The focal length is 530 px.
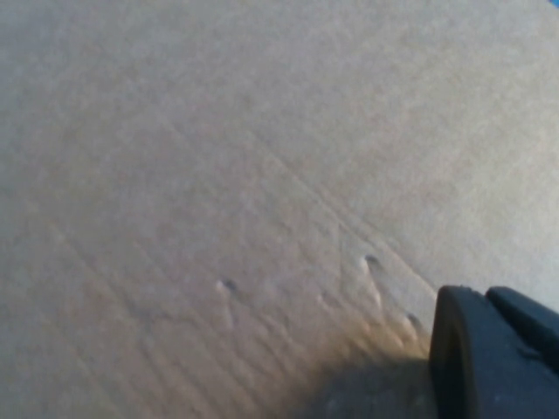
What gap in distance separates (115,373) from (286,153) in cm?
8.0

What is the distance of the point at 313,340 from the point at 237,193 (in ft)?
0.149

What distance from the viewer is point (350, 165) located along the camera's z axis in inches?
6.43

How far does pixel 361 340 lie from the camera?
126 millimetres

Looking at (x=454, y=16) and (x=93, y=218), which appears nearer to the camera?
(x=93, y=218)

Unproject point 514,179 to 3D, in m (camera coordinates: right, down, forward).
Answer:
(0.078, -0.012, 0.180)

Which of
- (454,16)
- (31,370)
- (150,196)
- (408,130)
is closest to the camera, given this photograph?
(31,370)

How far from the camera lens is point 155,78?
6.49 inches

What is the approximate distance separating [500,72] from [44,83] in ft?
0.568

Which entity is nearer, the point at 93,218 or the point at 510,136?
the point at 93,218

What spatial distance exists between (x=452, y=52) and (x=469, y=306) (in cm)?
14.9

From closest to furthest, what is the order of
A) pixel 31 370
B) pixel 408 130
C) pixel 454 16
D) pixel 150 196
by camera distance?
pixel 31 370, pixel 150 196, pixel 408 130, pixel 454 16

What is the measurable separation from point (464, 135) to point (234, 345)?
0.386ft

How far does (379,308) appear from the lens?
0.133 m

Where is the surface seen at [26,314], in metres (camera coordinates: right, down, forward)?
(-0.053, 0.021, 0.111)

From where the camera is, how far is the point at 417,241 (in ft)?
0.496

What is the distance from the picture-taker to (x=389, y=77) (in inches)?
7.84

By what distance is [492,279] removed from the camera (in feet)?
0.492

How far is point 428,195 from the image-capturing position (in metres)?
0.164

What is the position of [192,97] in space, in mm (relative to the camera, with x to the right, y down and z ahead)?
(-27, -36, 164)

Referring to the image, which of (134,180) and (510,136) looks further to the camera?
(510,136)

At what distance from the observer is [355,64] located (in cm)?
19.9

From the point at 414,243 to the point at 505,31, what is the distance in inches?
5.77
